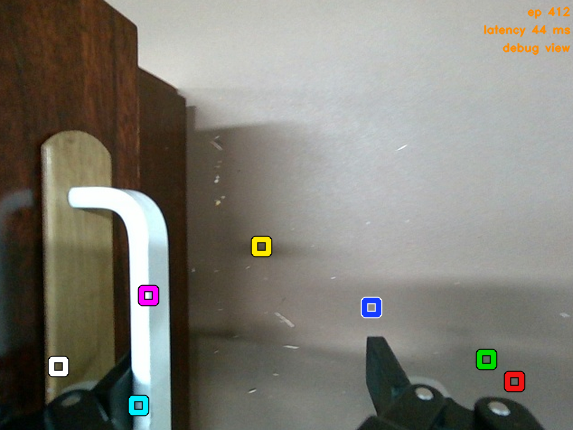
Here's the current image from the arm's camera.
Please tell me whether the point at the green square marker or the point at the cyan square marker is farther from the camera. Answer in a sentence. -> The more distant is the point at the green square marker.
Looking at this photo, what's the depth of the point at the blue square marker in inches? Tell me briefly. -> 9.5 inches.
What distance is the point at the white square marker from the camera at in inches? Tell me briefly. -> About 4.9 inches.
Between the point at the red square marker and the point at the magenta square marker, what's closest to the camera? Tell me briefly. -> The point at the magenta square marker is closer.
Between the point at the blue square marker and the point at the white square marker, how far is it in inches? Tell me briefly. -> Estimated: 7.2 inches.
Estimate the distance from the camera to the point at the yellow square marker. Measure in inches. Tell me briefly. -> It's roughly 10.4 inches from the lens.
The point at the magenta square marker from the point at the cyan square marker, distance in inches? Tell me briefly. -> That's roughly 1.4 inches.
